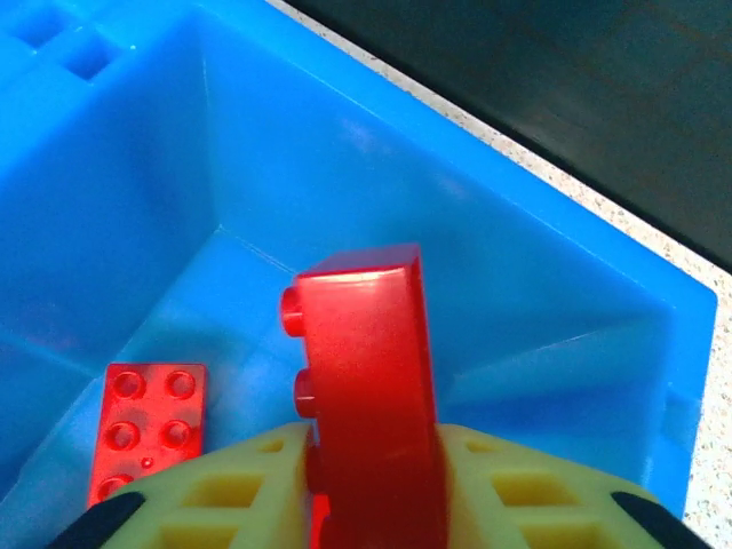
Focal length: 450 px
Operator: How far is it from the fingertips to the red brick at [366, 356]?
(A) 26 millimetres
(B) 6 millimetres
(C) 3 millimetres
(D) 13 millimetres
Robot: A
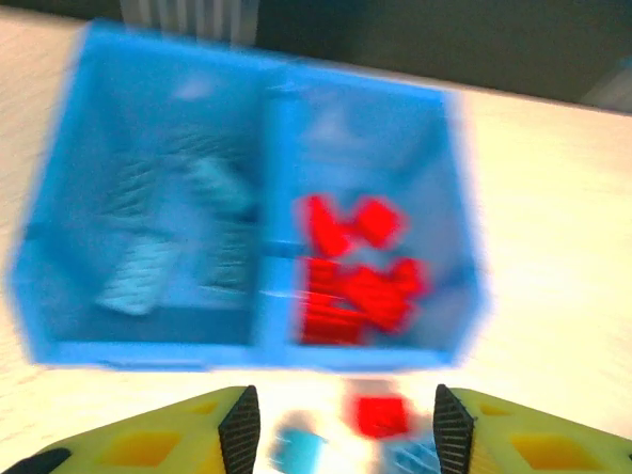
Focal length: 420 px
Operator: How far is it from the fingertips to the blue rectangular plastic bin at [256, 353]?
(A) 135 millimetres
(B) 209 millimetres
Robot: B
